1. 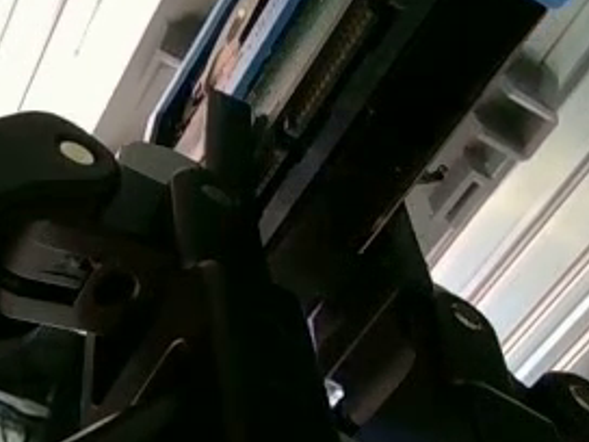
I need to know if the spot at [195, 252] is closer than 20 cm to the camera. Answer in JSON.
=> {"value": true}
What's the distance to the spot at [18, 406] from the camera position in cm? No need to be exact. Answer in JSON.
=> {"value_cm": 135}
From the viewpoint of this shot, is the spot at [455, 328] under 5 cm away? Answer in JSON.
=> {"value": false}
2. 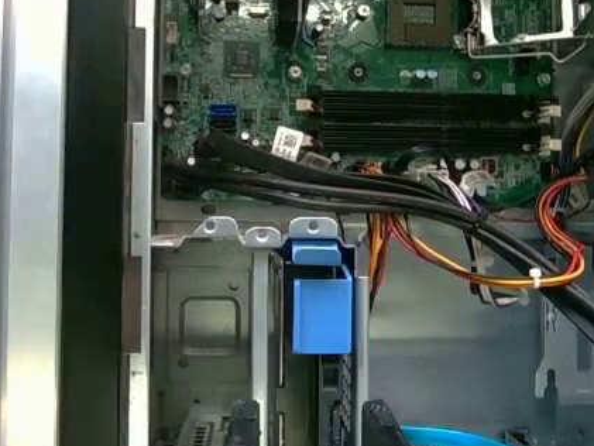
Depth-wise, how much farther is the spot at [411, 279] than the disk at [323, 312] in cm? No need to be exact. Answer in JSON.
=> {"value_cm": 16}
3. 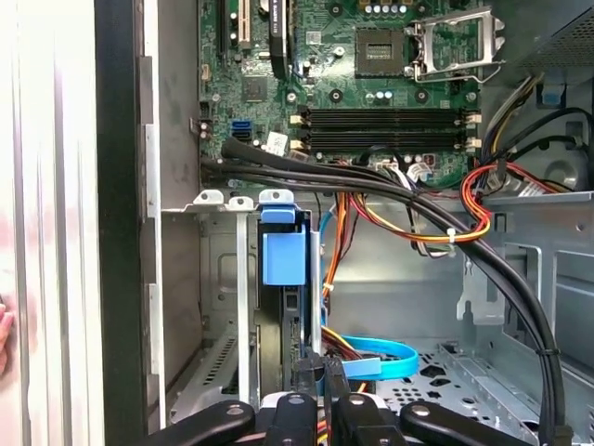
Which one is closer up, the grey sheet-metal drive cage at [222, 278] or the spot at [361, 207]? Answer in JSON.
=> {"value": "spot at [361, 207]"}
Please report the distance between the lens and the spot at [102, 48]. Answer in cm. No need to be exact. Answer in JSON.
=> {"value_cm": 17}
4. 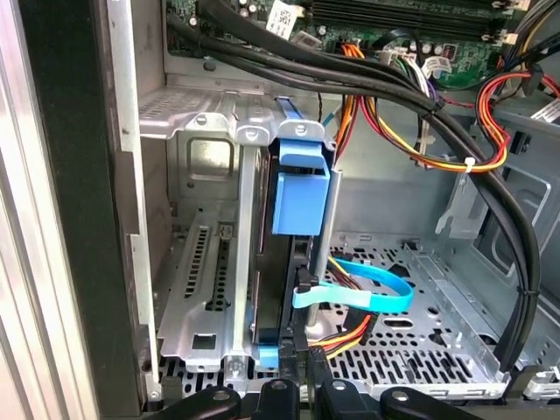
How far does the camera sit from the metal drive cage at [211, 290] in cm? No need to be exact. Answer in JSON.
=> {"value_cm": 22}
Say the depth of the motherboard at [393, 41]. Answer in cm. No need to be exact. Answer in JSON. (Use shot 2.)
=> {"value_cm": 34}
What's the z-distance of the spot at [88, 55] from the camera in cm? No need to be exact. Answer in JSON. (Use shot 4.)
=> {"value_cm": 10}
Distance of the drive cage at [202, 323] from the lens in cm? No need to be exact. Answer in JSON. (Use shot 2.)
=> {"value_cm": 35}
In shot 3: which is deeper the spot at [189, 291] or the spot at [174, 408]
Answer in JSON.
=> {"value": "spot at [189, 291]"}
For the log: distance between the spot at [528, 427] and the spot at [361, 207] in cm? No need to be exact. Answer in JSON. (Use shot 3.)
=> {"value_cm": 17}
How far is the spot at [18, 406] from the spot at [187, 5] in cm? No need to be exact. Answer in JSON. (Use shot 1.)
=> {"value_cm": 108}
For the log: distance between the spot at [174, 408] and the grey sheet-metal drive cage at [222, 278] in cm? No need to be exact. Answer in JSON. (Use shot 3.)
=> {"value_cm": 15}
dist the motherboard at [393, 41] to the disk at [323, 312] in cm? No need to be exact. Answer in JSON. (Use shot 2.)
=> {"value_cm": 21}
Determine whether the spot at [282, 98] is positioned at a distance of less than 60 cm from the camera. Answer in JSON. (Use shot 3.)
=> {"value": true}
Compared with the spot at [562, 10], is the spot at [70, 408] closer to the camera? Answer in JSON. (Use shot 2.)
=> {"value": true}
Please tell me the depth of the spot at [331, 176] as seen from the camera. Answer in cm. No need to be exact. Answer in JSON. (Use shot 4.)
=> {"value_cm": 15}
